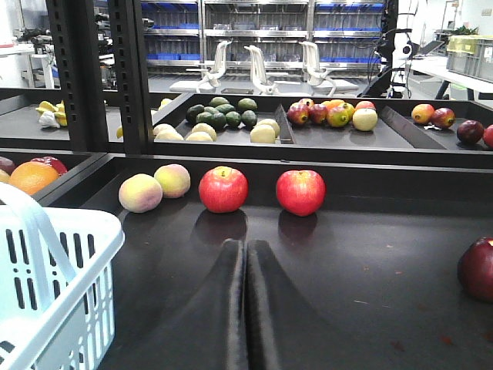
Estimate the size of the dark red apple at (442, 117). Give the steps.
Real size ≈ 7.1 cm
Endpoints: (442, 108), (442, 128)
Size in pixels = 128 − 108 = 20 px
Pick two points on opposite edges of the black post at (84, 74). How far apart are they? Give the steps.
Real size ≈ 9.1 cm
Endpoints: (59, 78), (100, 72)
Size in pixels = √((100 − 59)² + (78 − 72)²) = 41 px
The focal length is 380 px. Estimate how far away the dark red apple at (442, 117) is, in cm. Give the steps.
Depth = focal length × real size ÷ size in pixels = 380 × 7.1 ÷ 20 = 134.9 cm
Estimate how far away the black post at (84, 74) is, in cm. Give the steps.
Depth = focal length × real size ÷ size in pixels = 380 × 9.1 ÷ 41 = 84.3 cm
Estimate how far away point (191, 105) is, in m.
1.548
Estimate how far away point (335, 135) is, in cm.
130.3
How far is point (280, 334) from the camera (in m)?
0.069
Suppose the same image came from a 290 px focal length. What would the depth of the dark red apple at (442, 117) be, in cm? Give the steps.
Depth = focal length × real size ÷ size in pixels = 290 × 7.1 ÷ 20 = 103.0 cm
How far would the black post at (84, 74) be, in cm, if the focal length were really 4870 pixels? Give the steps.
Depth = focal length × real size ÷ size in pixels = 4870 × 9.1 ÷ 41 = 1080.9 cm
